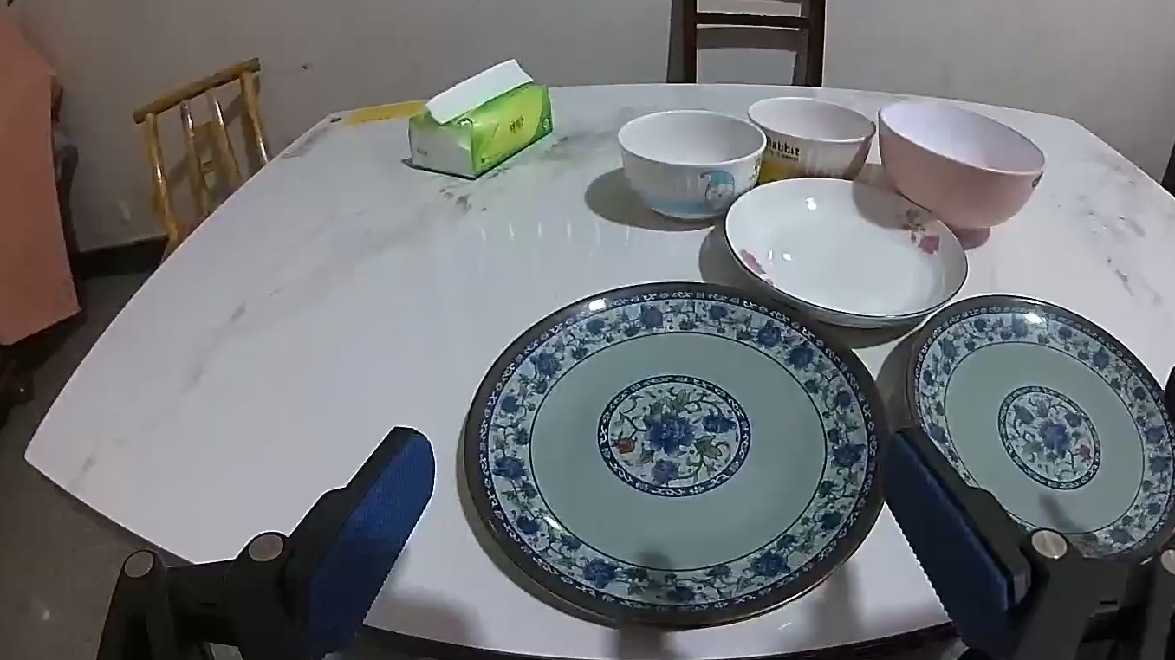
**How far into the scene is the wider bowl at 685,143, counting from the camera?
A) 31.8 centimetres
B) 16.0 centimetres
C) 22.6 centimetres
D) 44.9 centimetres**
D

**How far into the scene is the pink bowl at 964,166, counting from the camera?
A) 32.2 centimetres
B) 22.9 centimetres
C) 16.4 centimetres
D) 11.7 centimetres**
A

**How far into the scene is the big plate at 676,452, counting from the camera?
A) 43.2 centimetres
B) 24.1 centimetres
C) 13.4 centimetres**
B

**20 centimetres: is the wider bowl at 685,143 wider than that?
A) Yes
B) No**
B

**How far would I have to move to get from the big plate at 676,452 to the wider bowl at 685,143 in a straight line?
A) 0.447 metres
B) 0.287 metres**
B

